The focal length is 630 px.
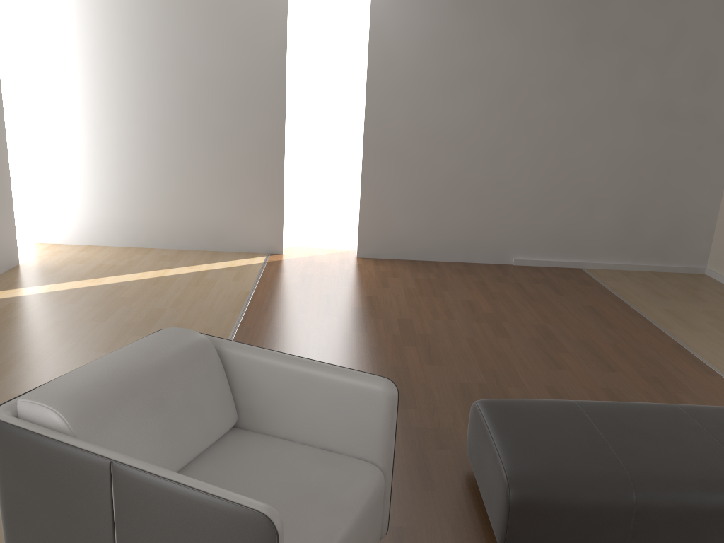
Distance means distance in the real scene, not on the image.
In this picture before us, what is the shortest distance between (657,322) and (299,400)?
3.51 meters

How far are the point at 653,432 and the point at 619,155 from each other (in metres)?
3.97

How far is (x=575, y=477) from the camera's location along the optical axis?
2097mm

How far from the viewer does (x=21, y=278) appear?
4.81 meters

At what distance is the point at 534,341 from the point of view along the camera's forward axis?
163 inches

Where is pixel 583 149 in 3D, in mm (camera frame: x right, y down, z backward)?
(2026, -1115, -5731)

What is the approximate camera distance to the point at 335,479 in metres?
1.93

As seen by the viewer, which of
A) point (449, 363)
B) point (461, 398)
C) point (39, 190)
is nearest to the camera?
point (461, 398)

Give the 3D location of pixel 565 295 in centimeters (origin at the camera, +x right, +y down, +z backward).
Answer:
(167, 20, -515)

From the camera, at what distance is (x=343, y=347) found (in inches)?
153

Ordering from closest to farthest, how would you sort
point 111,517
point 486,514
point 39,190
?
point 111,517, point 486,514, point 39,190

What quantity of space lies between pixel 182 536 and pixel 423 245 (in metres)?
4.69

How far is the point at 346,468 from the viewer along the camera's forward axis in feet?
6.52

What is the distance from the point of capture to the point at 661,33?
547cm

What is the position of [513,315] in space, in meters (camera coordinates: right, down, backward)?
(1.12, 0.33, -4.61)

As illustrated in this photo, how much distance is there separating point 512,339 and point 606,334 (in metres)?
0.72

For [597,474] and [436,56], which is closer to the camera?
[597,474]

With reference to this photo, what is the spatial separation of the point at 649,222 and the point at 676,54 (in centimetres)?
150

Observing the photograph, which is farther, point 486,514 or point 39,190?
point 39,190

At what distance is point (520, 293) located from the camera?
5144 mm

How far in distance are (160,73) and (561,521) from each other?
487 cm

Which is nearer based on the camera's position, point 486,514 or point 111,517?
point 111,517

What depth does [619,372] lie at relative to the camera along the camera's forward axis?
3.74m
